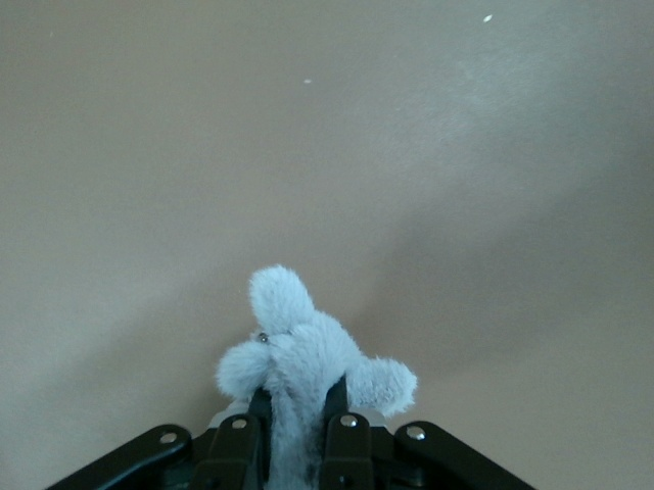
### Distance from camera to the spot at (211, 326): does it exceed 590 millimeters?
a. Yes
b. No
b

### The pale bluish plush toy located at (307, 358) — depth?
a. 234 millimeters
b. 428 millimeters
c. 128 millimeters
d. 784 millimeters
c

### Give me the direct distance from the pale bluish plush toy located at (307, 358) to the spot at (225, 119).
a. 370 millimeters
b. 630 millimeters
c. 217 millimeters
c

